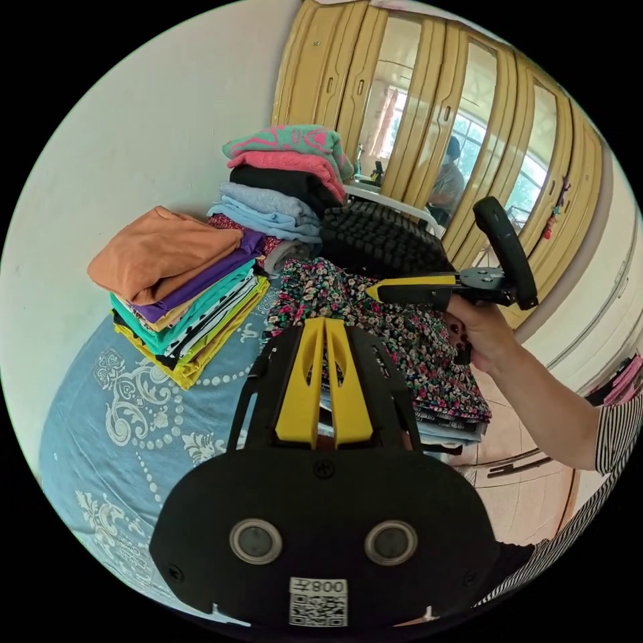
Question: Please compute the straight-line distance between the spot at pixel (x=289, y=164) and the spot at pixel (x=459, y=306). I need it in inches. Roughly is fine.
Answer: About 22 inches.

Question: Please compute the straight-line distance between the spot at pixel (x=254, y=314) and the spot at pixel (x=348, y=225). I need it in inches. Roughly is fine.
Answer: About 12 inches.

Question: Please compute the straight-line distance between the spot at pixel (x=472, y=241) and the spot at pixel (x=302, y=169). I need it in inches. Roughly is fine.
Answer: About 32 inches.

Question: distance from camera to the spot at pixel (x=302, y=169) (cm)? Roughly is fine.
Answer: Depth: 40 centimetres.

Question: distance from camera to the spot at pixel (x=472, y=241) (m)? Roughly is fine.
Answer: The spot at pixel (x=472, y=241) sits about 0.68 metres away.

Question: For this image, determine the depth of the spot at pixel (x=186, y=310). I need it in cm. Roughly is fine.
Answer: Its depth is about 27 centimetres.

